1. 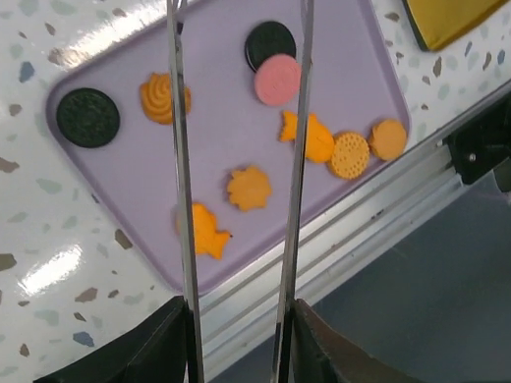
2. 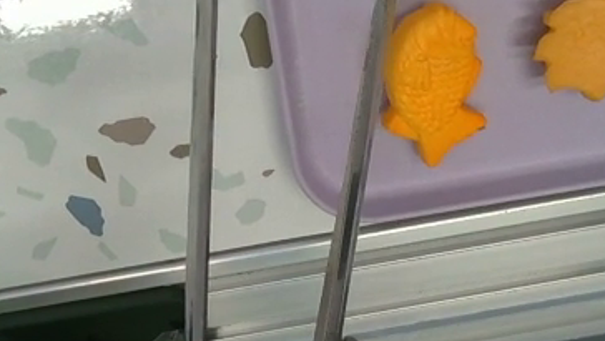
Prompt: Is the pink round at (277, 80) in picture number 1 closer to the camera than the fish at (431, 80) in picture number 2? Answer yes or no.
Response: no

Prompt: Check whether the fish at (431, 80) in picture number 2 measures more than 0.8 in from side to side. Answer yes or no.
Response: yes

